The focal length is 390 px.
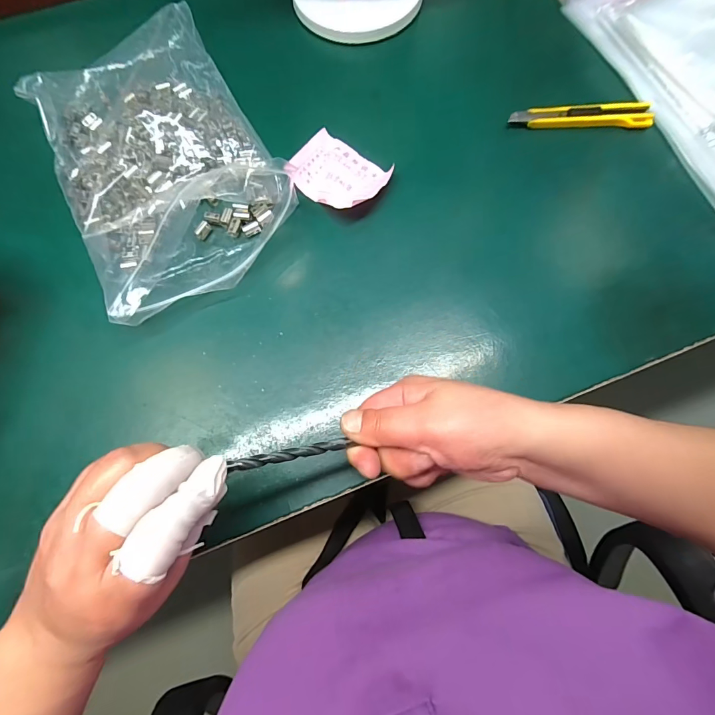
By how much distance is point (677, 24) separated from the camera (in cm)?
35.6

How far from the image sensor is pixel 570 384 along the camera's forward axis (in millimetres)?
303

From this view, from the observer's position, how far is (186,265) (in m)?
0.33

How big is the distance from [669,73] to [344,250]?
0.34 metres

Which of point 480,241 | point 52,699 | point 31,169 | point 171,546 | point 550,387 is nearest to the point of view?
point 171,546

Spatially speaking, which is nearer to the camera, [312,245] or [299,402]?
[299,402]

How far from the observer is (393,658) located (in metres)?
0.20

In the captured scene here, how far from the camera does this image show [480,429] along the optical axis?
206 mm

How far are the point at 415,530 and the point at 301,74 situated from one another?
1.577ft

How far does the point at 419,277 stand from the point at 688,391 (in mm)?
1776

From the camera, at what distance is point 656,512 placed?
0.732 ft

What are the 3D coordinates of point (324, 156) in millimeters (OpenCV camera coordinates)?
(-30, -186, 358)

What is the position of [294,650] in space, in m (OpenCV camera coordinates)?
(-0.037, 0.172, 0.229)

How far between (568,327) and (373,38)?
13.85 inches

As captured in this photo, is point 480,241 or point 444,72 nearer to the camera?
point 480,241

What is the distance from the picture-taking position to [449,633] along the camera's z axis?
8.30 inches

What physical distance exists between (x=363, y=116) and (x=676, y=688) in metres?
0.45

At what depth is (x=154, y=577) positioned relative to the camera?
157 mm

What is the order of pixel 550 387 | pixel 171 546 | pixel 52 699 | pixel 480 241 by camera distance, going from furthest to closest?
1. pixel 480 241
2. pixel 550 387
3. pixel 52 699
4. pixel 171 546

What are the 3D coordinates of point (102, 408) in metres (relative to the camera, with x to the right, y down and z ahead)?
(-0.200, 0.040, 0.303)

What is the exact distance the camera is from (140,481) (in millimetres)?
165

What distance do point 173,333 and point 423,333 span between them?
0.676ft

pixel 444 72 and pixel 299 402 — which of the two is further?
pixel 444 72
